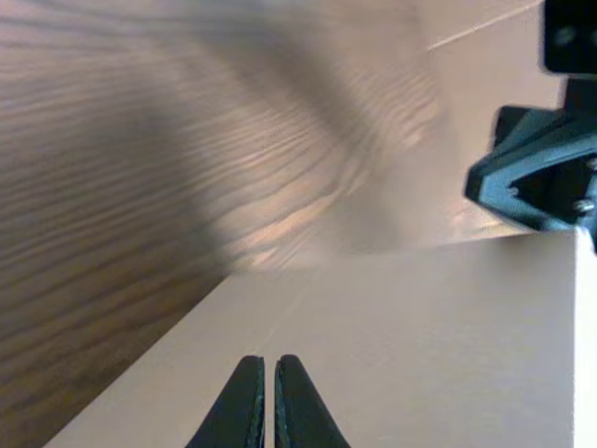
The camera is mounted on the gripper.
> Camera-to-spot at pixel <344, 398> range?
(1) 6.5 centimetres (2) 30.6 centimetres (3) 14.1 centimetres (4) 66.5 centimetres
(3) 14.1 centimetres
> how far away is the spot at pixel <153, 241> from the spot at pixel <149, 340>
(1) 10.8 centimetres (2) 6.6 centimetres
(2) 6.6 centimetres
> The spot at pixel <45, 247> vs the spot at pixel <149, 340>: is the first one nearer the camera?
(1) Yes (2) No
(1) Yes
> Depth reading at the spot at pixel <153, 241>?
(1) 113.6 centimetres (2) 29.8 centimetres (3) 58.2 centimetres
(2) 29.8 centimetres
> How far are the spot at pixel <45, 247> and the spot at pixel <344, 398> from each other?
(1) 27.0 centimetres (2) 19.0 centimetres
(2) 19.0 centimetres
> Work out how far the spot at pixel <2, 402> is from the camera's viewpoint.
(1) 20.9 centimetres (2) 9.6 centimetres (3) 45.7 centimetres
(1) 20.9 centimetres
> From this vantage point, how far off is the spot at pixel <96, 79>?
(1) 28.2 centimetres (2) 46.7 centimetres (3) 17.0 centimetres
(1) 28.2 centimetres
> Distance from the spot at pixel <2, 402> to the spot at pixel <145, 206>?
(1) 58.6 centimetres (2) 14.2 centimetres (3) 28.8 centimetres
(2) 14.2 centimetres
